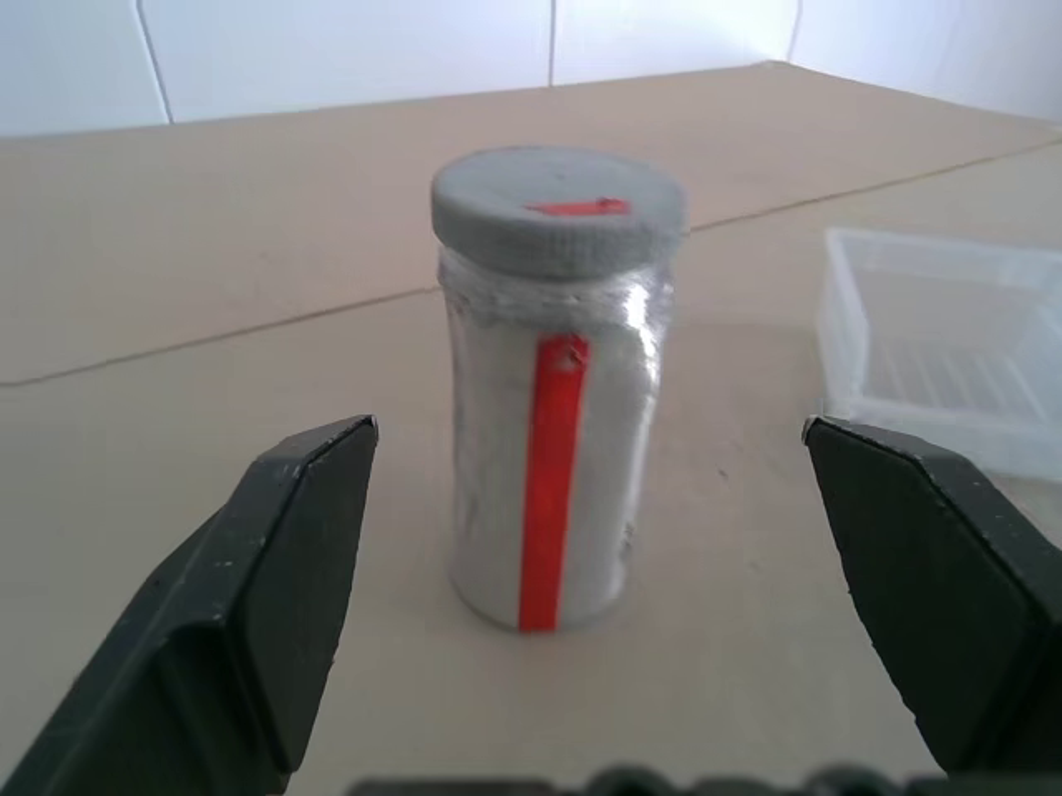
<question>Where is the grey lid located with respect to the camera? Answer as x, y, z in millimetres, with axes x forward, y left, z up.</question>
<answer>127, -5, 38</answer>
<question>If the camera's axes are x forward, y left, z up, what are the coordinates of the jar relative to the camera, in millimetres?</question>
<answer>144, -6, -3</answer>
